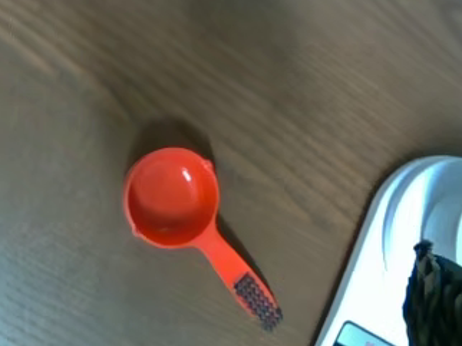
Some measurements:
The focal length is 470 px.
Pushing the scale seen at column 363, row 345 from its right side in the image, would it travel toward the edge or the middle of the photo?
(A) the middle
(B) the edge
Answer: A
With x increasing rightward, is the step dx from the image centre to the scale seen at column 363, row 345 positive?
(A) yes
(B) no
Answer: A
